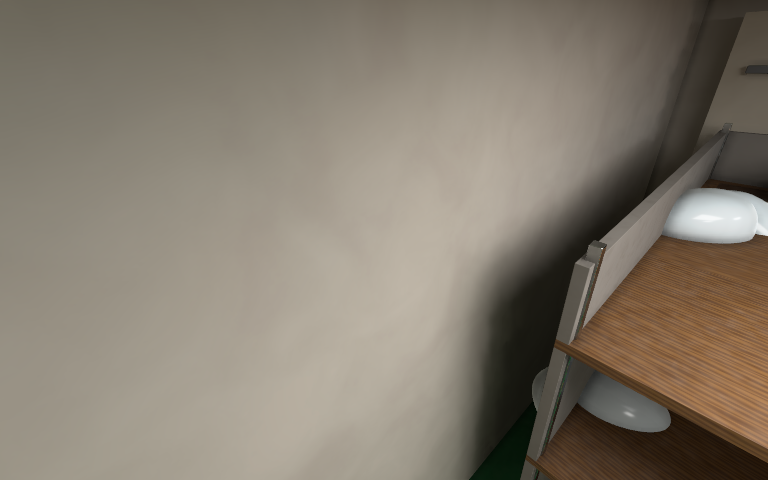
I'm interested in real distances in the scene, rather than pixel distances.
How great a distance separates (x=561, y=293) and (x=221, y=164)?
2.212 m

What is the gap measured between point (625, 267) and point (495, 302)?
1.683 ft

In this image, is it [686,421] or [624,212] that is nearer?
[686,421]

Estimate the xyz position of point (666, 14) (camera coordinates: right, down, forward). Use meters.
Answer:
(1.468, -1.172, 1.808)

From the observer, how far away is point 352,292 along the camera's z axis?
0.909 metres

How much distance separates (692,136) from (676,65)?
60.5 cm

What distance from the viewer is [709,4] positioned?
226.3cm

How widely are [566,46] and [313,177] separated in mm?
1093

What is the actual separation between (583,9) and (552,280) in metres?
1.337

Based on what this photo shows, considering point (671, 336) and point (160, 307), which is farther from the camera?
point (671, 336)

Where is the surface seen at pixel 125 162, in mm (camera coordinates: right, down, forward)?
(-371, -111, 499)

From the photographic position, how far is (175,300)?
2.005ft

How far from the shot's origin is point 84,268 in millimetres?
508

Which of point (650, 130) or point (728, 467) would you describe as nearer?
point (728, 467)

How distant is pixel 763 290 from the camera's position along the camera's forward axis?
1227mm

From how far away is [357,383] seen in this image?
41.71 inches

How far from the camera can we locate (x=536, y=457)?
1355mm

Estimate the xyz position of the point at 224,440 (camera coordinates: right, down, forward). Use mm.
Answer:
(-361, 454, 788)

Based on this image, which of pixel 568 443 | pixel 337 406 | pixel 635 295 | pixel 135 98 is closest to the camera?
pixel 135 98

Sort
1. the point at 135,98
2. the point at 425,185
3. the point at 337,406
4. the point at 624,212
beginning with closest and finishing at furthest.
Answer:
the point at 135,98 → the point at 425,185 → the point at 337,406 → the point at 624,212

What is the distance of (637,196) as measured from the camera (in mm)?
2756

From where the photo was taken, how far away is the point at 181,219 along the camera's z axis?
574 mm

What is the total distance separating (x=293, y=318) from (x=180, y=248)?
30.5 centimetres
